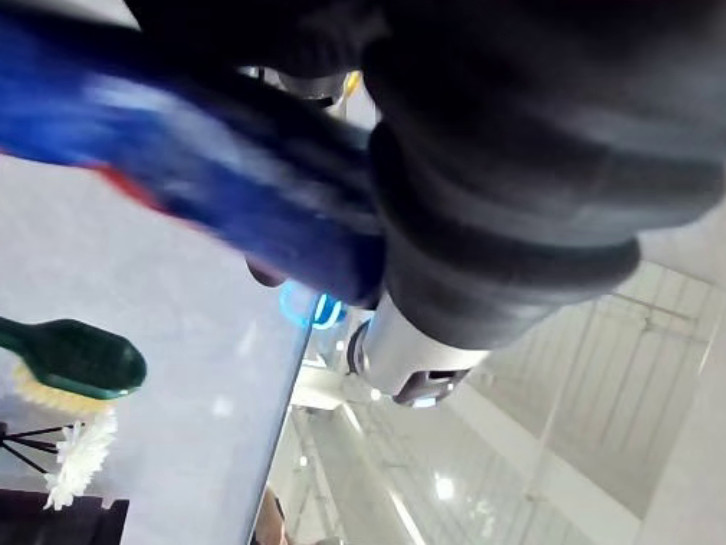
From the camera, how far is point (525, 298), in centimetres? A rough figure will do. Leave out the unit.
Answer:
6
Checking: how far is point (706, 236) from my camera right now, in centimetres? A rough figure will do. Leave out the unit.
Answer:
53
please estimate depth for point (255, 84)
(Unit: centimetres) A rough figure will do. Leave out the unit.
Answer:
7
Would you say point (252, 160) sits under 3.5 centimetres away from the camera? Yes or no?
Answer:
no
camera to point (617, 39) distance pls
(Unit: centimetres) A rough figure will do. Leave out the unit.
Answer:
4
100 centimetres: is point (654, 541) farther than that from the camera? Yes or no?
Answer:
no
